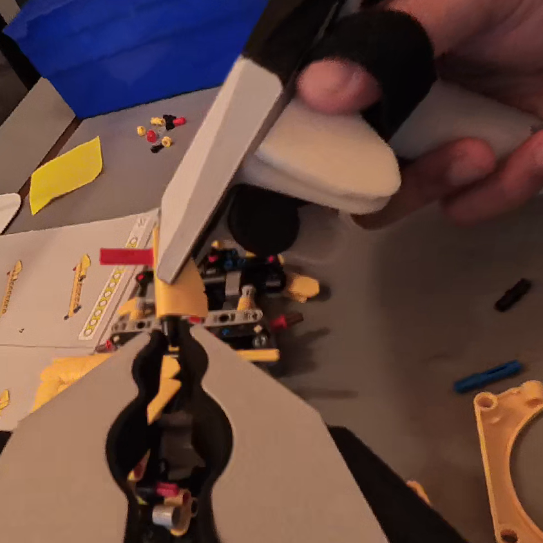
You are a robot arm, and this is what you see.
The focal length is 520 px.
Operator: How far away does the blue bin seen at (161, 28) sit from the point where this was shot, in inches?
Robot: 18.1 in.
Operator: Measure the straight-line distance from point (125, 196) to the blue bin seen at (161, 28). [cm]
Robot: 13.9 cm.
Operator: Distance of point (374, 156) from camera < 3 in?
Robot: No.
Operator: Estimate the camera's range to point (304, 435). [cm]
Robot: 9.3 cm.
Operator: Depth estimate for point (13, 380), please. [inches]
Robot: 12.1 in.
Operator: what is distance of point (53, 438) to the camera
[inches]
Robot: 3.3 in.
